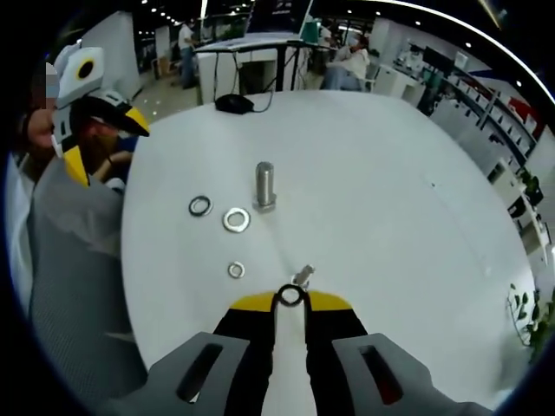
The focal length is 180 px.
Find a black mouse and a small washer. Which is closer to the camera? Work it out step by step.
Black mouse: pixel (230, 103), depth ≈ 38.3 cm
Small washer: pixel (236, 229), depth ≈ 22.1 cm
Comparison: 22.1 < 38.3
Closer: small washer
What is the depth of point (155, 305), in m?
0.16
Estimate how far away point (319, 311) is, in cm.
8.0
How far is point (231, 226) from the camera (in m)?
0.22
